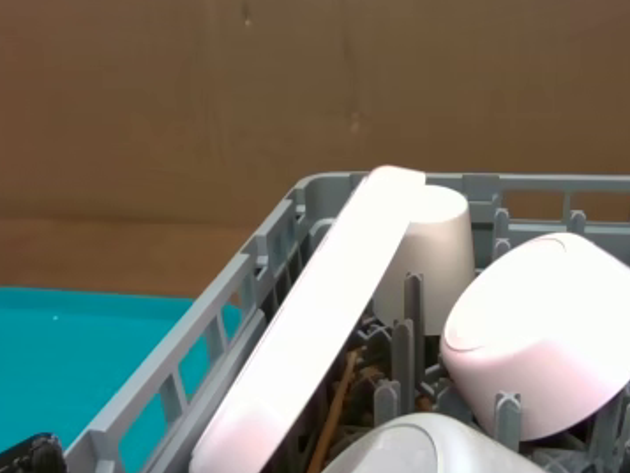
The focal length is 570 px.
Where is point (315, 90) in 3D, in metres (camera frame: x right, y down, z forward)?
(0.001, -0.149, 0.595)

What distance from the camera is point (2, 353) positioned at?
46.9cm

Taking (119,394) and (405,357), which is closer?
(119,394)

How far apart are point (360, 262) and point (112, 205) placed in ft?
1.923

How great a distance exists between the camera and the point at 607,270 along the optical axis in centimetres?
26.9

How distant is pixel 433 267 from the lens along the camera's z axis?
36.5cm

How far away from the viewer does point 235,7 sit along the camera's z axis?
1.899ft

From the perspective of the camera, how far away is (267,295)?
0.401m

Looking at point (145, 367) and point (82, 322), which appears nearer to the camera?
point (145, 367)

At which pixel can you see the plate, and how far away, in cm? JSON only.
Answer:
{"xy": [307, 330], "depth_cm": 20.1}

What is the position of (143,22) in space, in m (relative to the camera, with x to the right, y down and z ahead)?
(-0.178, -0.223, 0.612)

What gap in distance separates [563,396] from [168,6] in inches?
20.89

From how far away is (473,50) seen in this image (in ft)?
1.771

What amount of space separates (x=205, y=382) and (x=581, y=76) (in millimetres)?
437

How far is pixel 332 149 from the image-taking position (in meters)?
0.618

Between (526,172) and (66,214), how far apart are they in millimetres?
570

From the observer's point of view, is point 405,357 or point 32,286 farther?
point 32,286

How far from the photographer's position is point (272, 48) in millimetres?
588
